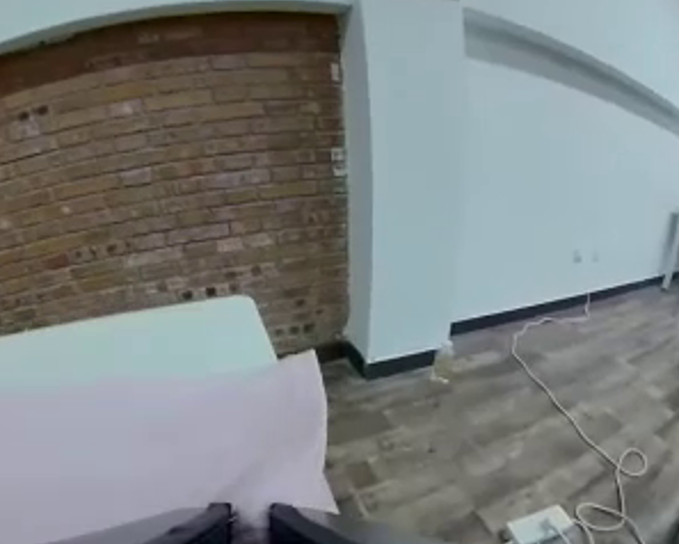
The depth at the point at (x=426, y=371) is 1.6 metres.
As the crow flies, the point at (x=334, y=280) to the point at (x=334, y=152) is 0.5 metres.
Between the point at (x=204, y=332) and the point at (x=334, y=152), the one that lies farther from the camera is the point at (x=334, y=152).
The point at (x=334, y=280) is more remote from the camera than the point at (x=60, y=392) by 1.4 metres.
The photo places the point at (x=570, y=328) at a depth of 2.0 metres.
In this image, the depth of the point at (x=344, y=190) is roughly 1.4 metres.
